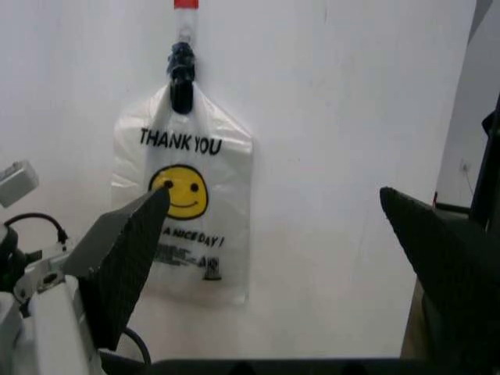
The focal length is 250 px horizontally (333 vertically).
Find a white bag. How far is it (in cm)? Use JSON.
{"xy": [197, 152], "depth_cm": 52.1}
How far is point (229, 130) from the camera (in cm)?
50.2
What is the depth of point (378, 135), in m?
0.486
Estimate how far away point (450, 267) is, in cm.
8.3
